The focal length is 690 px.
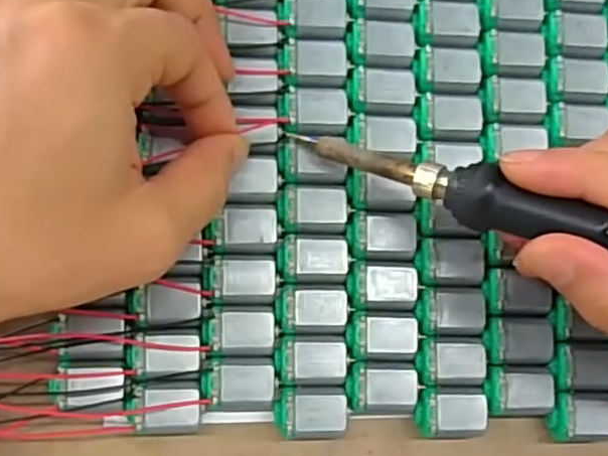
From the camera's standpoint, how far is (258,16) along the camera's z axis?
11.03 inches

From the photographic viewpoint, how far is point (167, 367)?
252 mm

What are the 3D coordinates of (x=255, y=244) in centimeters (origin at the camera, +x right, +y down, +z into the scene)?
(-1.8, 0.7, 26.2)

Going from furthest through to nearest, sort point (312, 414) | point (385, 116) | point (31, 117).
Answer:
point (385, 116), point (312, 414), point (31, 117)

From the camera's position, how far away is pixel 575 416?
0.257 m

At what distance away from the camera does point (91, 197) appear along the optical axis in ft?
0.612

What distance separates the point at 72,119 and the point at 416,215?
0.453ft

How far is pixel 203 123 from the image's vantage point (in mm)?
246

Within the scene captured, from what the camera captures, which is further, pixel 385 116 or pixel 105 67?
pixel 385 116

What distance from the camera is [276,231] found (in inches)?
10.40

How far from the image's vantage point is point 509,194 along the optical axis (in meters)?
0.221

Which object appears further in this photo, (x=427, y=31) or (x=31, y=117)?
(x=427, y=31)

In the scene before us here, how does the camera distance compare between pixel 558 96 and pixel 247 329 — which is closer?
pixel 247 329

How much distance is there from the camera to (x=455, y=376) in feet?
0.839

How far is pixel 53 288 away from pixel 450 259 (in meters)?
0.148

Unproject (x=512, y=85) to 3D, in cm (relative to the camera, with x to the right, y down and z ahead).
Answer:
(8.4, -5.6, 28.3)

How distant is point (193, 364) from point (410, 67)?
14.4 centimetres

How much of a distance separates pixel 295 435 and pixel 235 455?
0.029m

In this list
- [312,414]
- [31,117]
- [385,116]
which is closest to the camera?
[31,117]

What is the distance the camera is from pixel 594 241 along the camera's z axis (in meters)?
0.207

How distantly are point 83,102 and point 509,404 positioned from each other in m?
0.183

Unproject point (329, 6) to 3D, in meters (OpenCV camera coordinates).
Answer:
(0.011, -0.085, 0.284)

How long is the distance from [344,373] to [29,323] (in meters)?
0.119
